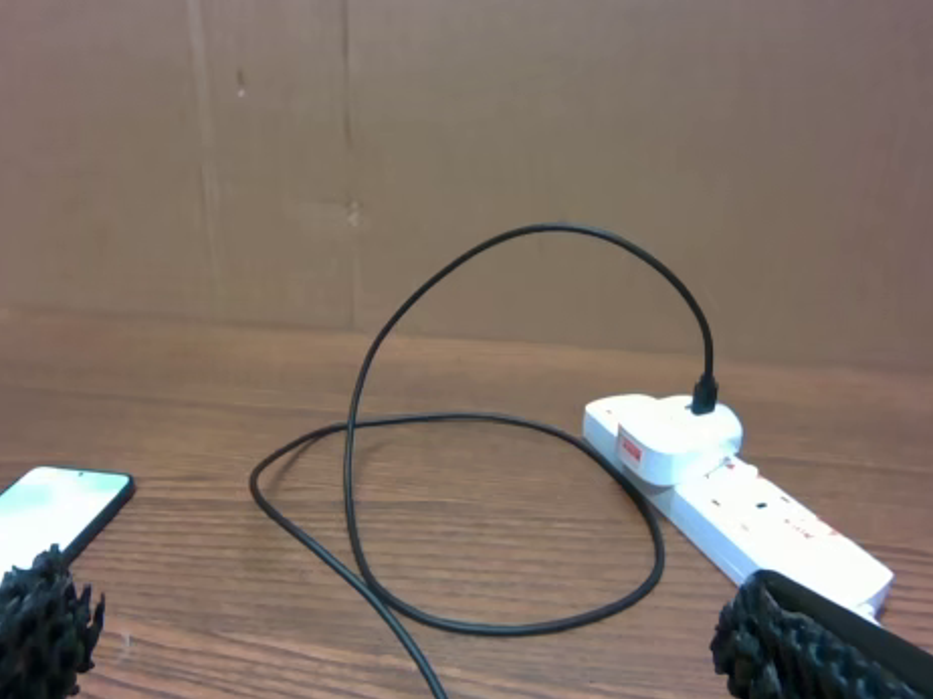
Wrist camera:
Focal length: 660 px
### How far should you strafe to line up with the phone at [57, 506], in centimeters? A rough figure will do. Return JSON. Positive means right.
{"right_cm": -22}

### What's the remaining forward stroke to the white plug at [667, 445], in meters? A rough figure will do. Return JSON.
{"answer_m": 0.25}

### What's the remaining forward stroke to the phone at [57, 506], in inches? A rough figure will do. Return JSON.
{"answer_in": 10}

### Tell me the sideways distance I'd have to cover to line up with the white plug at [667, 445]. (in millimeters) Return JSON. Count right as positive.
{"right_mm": 138}

